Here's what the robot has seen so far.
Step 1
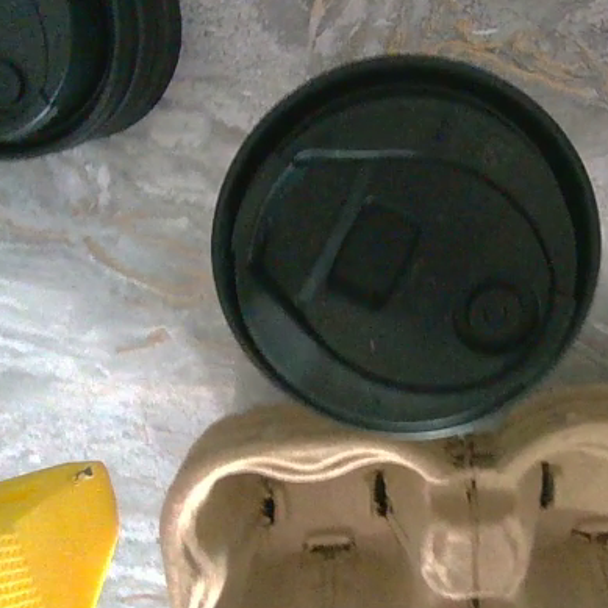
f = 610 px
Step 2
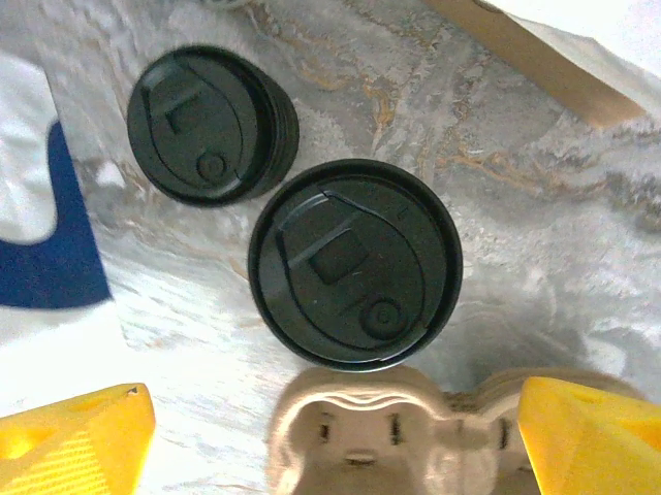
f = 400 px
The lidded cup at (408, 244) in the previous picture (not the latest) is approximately 8.2 centimetres in width.
